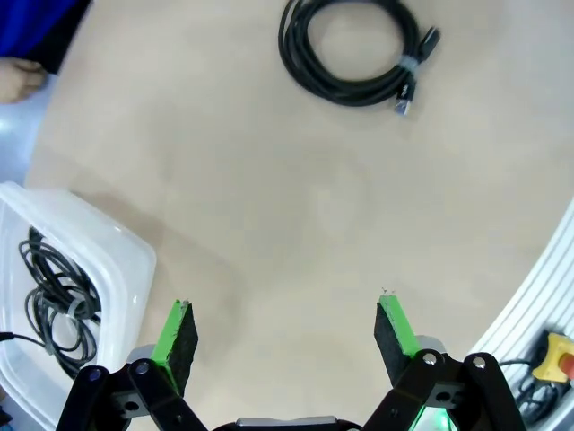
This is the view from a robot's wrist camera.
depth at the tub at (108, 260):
9.4 inches
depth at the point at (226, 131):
11.8 inches
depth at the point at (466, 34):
9.5 inches
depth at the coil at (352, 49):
10.4 inches
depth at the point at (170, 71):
11.6 inches
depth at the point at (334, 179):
11.5 inches
